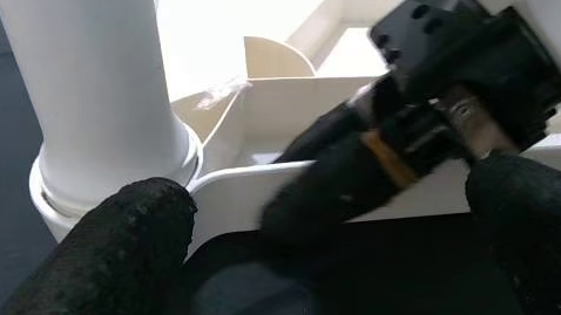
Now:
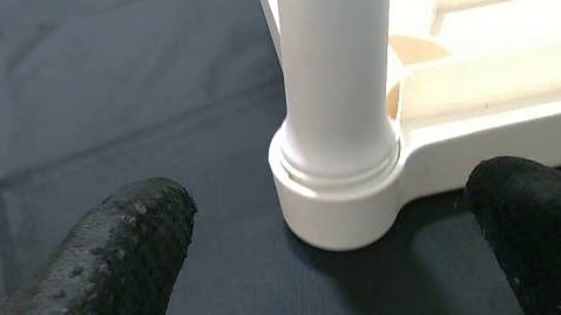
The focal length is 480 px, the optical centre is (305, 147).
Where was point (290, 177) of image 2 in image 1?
moved
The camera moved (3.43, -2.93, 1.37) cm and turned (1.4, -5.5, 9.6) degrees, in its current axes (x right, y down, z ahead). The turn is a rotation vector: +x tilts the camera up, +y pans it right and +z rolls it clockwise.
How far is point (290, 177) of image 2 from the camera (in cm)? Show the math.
Match in image 1: it moved, so can't triangulate
Estimated depth ≈ 18.1 cm
